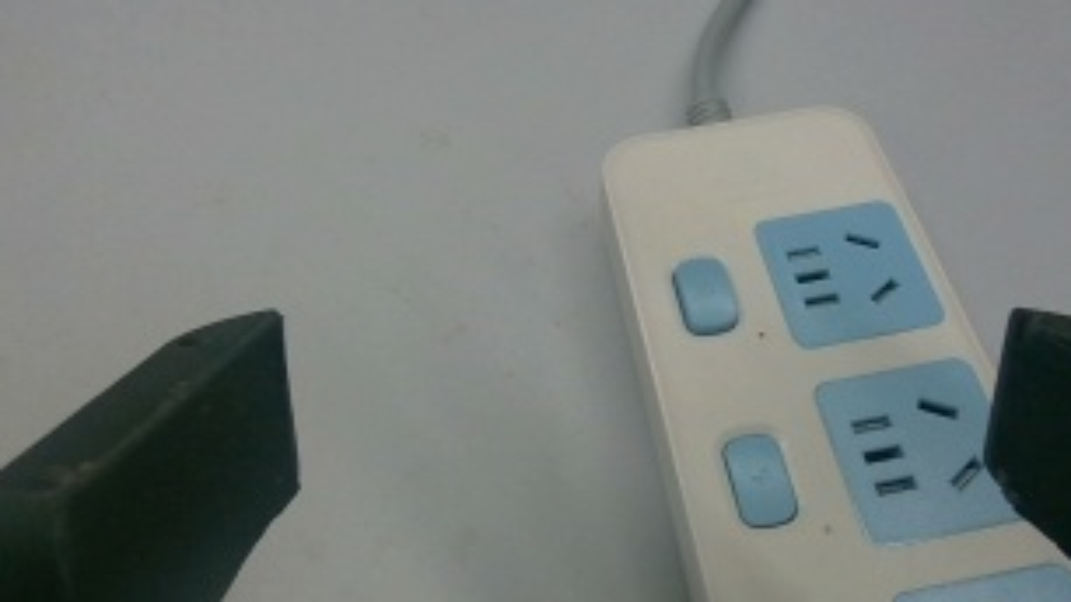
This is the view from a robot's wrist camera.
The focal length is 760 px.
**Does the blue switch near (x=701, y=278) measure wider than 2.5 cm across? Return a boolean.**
false

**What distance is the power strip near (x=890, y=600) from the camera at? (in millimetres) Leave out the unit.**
136

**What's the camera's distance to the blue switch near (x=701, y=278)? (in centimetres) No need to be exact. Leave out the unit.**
17

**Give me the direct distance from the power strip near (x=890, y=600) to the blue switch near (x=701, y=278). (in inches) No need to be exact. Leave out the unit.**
3

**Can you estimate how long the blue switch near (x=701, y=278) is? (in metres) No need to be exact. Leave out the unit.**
0.02

